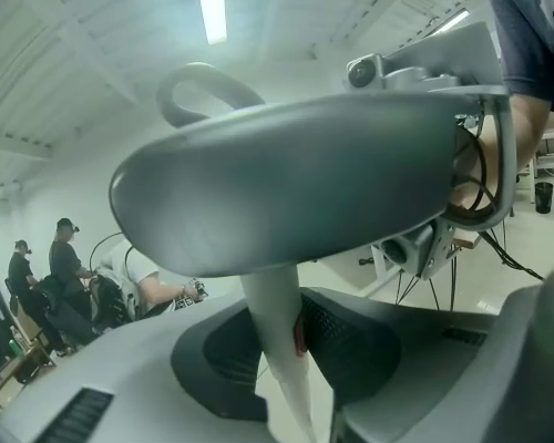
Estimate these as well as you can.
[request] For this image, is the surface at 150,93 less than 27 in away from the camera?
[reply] No
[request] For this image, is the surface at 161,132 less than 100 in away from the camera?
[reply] Yes
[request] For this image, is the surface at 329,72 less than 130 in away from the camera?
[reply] Yes
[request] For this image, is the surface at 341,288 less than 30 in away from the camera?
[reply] No
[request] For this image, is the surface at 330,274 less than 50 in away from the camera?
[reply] No
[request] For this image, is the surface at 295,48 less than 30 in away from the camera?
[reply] No
